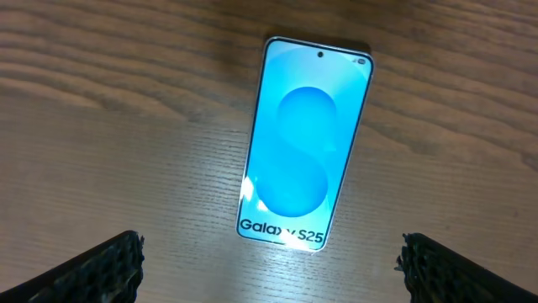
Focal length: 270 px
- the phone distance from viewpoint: 6.8 in
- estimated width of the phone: 2.7 in
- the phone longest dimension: 5.7 in
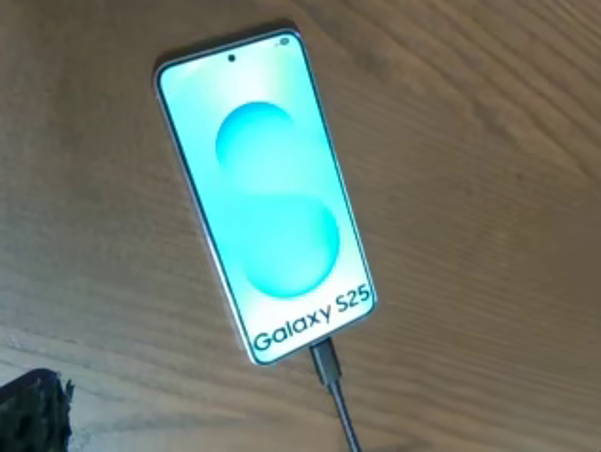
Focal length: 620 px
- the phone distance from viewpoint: 10.5 in
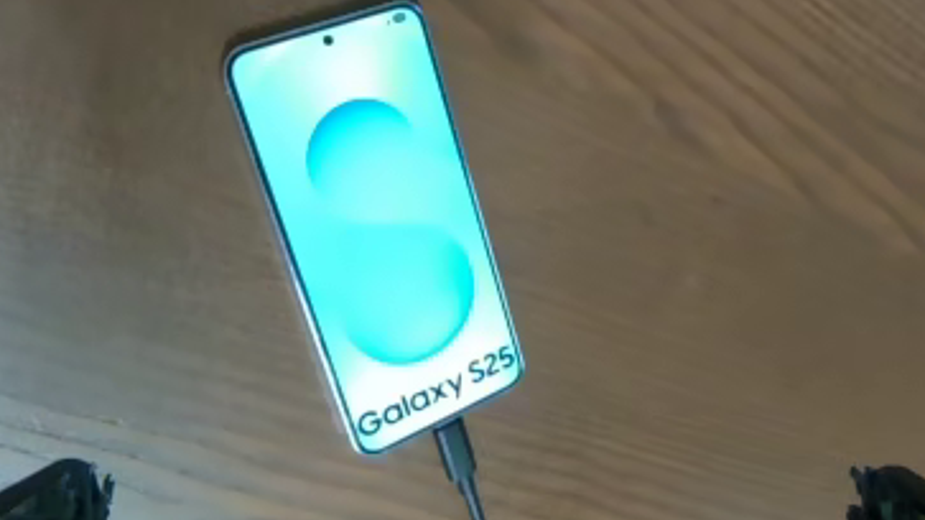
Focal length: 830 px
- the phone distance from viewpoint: 10.5 in
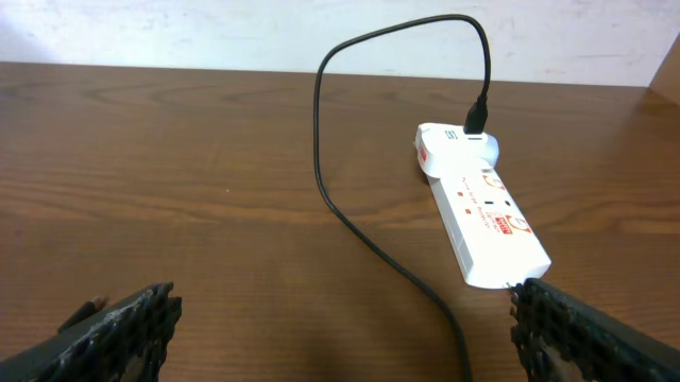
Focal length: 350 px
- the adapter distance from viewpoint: 9.4 in
